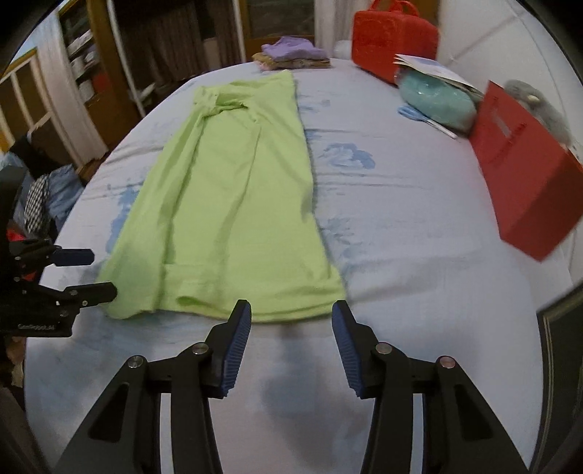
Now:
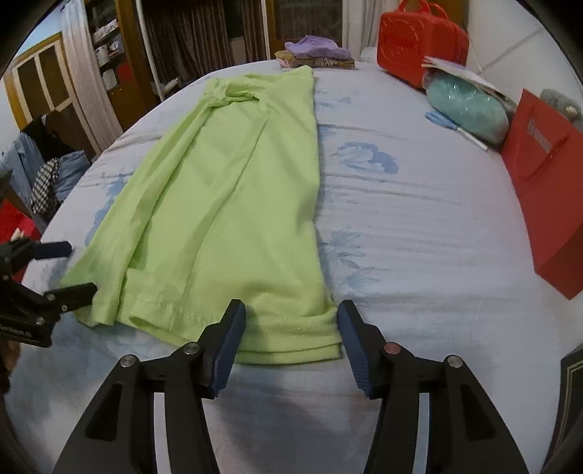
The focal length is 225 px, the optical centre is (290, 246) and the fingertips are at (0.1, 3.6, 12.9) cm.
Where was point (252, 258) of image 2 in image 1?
[270, 243]
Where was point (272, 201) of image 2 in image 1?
[278, 199]
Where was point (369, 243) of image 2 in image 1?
[357, 225]
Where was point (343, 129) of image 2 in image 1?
[326, 132]
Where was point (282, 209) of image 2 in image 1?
[287, 205]
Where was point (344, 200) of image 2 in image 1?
[334, 193]
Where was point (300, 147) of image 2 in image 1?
[293, 152]
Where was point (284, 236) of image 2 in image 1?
[293, 225]
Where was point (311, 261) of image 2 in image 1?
[315, 242]
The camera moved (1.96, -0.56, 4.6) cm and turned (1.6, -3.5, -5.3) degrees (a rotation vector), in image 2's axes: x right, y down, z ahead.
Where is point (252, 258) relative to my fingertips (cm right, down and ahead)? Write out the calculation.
Match in image 1: (270, 243)
Lens distortion: small
With the camera's turn undone = (270, 243) rotated by (-1.6, 3.5, 5.3) degrees = (284, 248)
Shift in x = 284 − 252 = 32 px
Pixels from centre = 284 − 290 = -6 px
Depth = (focal length × move right − pixels from centre × move ahead) / shift = (225 × 1.96 − (-6) × 4.6) / 32 = (441 − (-27.6)) / 32 = 468.6 / 32 = 14.6 cm
Right of the camera = (x − centre x) × depth / focal length = (252 − 290) × 14.6 / 225 = -2.5 cm
Down from the camera = (y − centre y) × depth / focal length = (258 − 246) × 14.6 / 225 = 0.8 cm
From the fingertips = (right, down, depth) − fingertips = (-2.5, 0.8, 14.6) − (0.1, 3.6, 12.9) = (-2.6, -2.8, 1.7) cm
Between the fingers? no
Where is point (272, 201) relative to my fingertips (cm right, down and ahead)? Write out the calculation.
Match in image 1: (278, 199)
Lens distortion: small
With the camera's turn undone = (278, 199) rotated by (-1.6, 3.5, 5.3) degrees = (296, 205)
Shift in x = 296 − 272 = 24 px
Pixels from centre = 296 − 290 = 6 px
Depth = (focal length × move right − pixels from centre × move ahead) / shift = (225 × 1.96 − 6 × 4.6) / 24 = (441 − 27.6) / 24 = 413.4 / 24 = 17.2 cm
Right of the camera = (x − centre x) × depth / focal length = (272 − 290) × 17.2 / 225 = -1.4 cm
Down from the camera = (y − centre y) × depth / focal length = (201 − 246) × 17.2 / 225 = -3.4 cm
From the fingertips = (right, down, depth) − fingertips = (-1.4, -3.4, 17.2) − (0.1, 3.6, 12.9) = (-1.5, -7.0, 4.3) cm
Between the fingers? no
